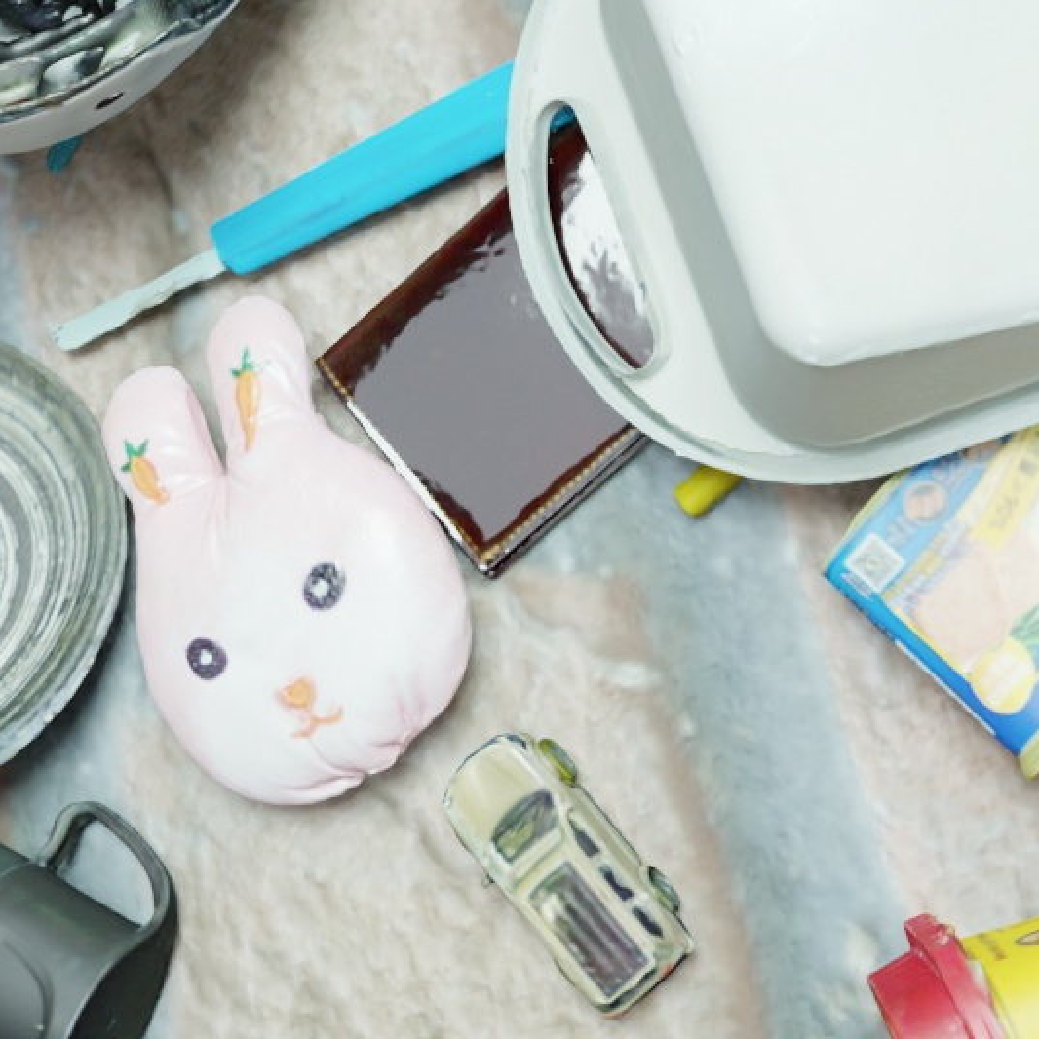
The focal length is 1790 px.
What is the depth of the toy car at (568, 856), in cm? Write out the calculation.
Edges: (474, 752), (660, 983)
Physical size ≈ 9.1 cm
Apparent size = √((660 − 474)² + (983 − 752)²) = 297 px
Distance = focal length × physical size ÷ apparent size = 1790 × 9.1 ÷ 297 = 54.8 cm
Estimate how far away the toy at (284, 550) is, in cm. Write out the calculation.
Edges: (126, 377), (396, 762)
Physical size ≈ 15.3 cm
Apparent size = √((396 − 126)² + (762 − 377)²) = 470 px
Distance = focal length × physical size ÷ apparent size = 1790 × 15.3 ÷ 470 = 58.3 cm
